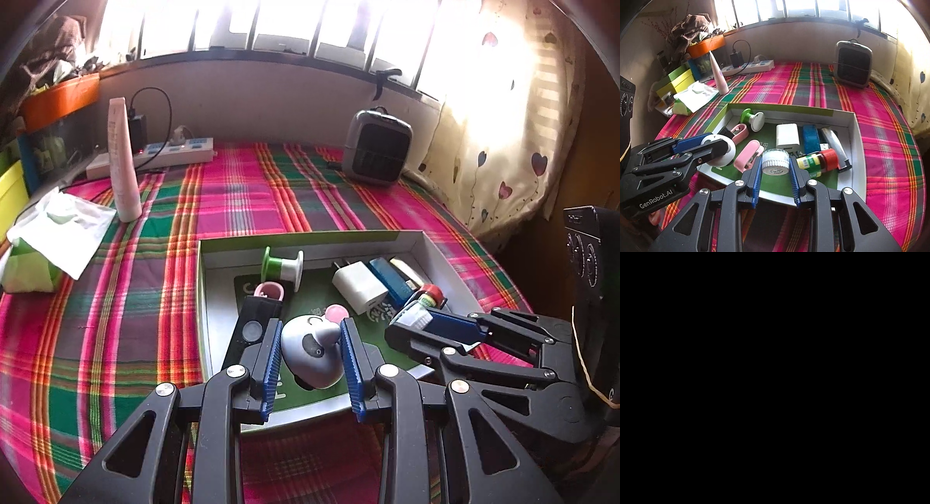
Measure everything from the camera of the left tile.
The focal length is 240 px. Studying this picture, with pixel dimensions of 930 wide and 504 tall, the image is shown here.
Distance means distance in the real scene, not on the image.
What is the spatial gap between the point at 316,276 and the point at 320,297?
0.076 ft

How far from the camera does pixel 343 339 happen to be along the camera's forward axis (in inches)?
4.06

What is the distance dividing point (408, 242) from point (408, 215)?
12.0 cm

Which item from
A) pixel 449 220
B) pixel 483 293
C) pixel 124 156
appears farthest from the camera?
pixel 449 220

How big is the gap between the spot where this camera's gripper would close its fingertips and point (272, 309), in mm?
26

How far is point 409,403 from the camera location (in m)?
0.06

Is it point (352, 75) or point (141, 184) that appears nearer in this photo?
point (141, 184)

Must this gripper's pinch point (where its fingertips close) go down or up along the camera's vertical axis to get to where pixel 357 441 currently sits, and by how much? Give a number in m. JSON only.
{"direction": "down", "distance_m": 0.083}

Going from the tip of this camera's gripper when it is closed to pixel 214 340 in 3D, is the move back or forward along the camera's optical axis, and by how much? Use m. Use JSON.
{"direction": "forward", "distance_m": 0.026}

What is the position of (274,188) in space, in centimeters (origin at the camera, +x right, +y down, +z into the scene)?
(-5.0, -10.9, 33.1)

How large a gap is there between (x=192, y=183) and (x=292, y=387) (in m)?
0.30

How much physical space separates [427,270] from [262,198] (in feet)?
0.74

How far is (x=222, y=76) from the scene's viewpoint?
1.228ft

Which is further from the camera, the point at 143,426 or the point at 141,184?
the point at 141,184

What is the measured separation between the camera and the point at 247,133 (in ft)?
1.57

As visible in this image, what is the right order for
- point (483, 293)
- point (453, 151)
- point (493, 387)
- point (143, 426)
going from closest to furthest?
point (143, 426)
point (493, 387)
point (483, 293)
point (453, 151)

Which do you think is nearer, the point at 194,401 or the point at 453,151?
the point at 194,401

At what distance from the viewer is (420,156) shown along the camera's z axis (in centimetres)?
57.3

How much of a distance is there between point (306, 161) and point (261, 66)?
25.4 cm

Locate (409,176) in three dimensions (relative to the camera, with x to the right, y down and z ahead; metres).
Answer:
(0.235, -0.204, 0.502)

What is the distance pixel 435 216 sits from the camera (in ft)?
1.29

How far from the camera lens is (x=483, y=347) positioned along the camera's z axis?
0.20 metres

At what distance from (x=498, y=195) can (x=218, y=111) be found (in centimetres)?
71.3

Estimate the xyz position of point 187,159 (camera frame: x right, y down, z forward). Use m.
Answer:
(-0.207, -0.179, 0.341)

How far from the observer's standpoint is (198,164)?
35.3 centimetres

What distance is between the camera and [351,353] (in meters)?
0.09

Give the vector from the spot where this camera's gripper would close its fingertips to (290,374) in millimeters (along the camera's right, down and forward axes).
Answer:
(-13, 41, 21)
